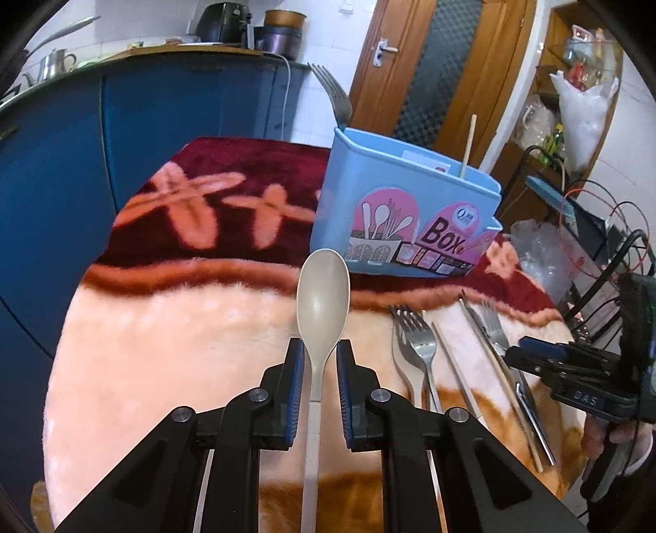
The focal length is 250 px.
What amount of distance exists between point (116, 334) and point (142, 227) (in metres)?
0.114

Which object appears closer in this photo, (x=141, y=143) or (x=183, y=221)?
(x=183, y=221)

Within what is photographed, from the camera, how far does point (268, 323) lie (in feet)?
0.528

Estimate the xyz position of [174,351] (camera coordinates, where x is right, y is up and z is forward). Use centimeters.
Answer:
(-9.0, -4.3, 13.0)

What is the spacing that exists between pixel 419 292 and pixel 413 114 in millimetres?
1351

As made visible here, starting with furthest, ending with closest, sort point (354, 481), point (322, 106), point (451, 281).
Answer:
1. point (322, 106)
2. point (451, 281)
3. point (354, 481)

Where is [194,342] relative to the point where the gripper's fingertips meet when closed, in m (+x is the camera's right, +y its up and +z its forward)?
(-0.078, -0.003, 0.008)

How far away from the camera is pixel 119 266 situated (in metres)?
0.158

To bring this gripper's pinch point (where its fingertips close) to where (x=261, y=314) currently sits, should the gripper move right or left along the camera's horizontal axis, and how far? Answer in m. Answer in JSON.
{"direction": "left", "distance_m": 0.040}

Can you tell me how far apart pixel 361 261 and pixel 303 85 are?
149.6 centimetres

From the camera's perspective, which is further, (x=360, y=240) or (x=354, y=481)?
(x=360, y=240)

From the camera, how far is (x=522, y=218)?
2.111 ft

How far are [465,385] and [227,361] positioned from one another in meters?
0.167

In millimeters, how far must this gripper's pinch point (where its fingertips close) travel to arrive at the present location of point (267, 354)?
38

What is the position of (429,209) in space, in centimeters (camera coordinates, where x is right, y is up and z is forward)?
(8.1, 5.4, 17.5)

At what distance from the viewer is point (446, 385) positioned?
0.514 ft

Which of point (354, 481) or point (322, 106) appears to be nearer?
point (354, 481)

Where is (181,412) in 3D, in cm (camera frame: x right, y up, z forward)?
(-4.5, -4.2, 6.4)

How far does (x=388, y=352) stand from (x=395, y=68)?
1.427 metres

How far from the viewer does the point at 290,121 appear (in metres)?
1.295

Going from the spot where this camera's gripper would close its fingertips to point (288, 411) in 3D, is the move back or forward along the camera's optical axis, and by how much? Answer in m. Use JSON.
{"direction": "back", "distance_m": 0.057}

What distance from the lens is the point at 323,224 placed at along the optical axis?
0.669 feet

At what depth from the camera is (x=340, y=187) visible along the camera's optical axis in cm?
16.8

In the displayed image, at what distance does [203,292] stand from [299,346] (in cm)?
9.1

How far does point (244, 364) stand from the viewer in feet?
0.453

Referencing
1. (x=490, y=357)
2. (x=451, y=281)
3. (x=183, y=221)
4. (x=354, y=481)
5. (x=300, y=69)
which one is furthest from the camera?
(x=300, y=69)

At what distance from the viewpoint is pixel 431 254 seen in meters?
0.214
